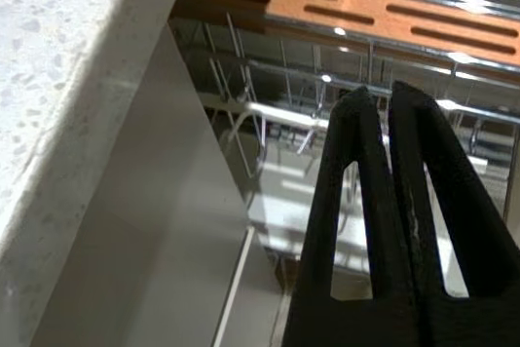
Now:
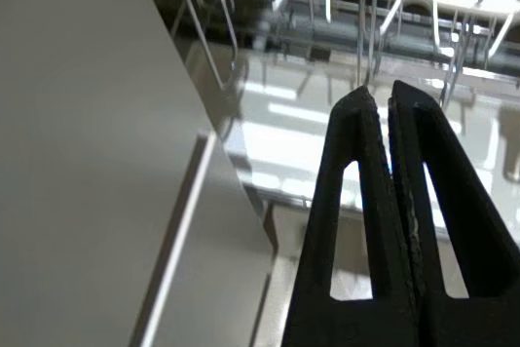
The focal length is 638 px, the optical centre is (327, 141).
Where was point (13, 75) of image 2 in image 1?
[176, 245]
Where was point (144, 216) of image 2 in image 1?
[214, 294]
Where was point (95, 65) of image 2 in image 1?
[203, 221]
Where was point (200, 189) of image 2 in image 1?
[242, 267]
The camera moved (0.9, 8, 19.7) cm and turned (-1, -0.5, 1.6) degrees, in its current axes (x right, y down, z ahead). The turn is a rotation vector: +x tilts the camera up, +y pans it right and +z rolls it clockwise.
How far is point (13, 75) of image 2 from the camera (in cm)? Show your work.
Match in image 1: (176, 245)
Lens distortion: small
With the camera's turn undone = (176, 245) rotated by (1, 0.5, -1.6) degrees = (185, 237)
Parallax in x = 185 - 13 = 172 px
Pixels from centre = 185 - 327 = -142 px
Depth = (focal length * move right - pixels from centre * move ahead) / parallax = (638 * 0.9 - (-142) * 19.7) / 172 = (574.2 - (-2797.4)) / 172 = 3371.6 / 172 = 19.6 cm
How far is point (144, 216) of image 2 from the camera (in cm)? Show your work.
Match in image 1: (214, 294)
Lens distortion: small
With the camera's turn undone = (214, 294) rotated by (1, 0.5, -1.6) degrees = (224, 285)
Parallax in x = 224 - 144 = 80 px
Pixels from centre = 224 - 327 = -103 px
Depth = (focal length * move right - pixels from centre * move ahead) / parallax = (638 * 0.9 - (-103) * 19.7) / 80 = (574.2 - (-2029.1)) / 80 = 2603.3 / 80 = 32.5 cm
